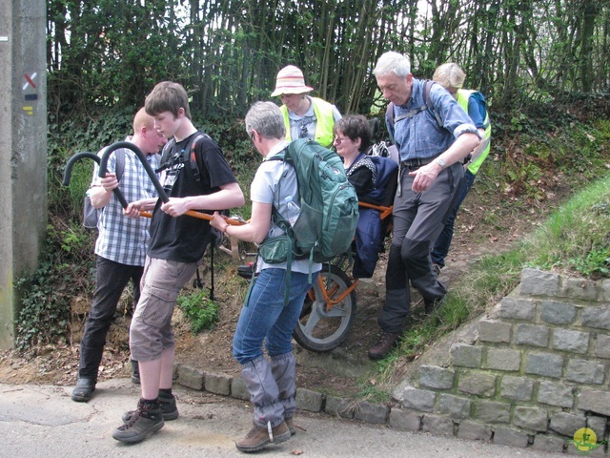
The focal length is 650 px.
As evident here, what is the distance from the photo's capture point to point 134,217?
13.7 ft

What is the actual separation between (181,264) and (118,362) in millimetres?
1878

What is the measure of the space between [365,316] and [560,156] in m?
4.18

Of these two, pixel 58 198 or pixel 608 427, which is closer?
pixel 608 427

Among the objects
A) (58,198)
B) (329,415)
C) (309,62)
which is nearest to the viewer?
(329,415)

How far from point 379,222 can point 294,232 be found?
131cm

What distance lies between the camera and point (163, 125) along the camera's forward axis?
4.01m

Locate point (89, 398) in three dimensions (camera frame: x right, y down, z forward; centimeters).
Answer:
(-156, 122, 474)

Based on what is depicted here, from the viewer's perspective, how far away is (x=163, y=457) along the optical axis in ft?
12.7

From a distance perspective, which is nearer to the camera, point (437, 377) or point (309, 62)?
point (437, 377)

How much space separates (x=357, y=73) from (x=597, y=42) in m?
3.43

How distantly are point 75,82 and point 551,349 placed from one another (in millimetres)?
6142

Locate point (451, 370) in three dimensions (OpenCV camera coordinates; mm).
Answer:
(956, 925, 4277)

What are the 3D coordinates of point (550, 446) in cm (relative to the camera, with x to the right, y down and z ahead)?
(155, 137, 412)

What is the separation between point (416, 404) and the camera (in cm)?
434

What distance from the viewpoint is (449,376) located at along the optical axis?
4.28 metres

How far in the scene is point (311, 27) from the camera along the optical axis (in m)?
7.85

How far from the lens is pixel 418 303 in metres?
5.17

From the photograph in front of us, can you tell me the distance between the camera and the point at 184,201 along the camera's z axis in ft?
12.4

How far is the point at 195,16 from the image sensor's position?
754 cm

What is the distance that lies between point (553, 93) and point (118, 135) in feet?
18.4

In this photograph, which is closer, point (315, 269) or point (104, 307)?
point (315, 269)

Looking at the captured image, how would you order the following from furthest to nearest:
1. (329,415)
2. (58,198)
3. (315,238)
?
(58,198)
(329,415)
(315,238)
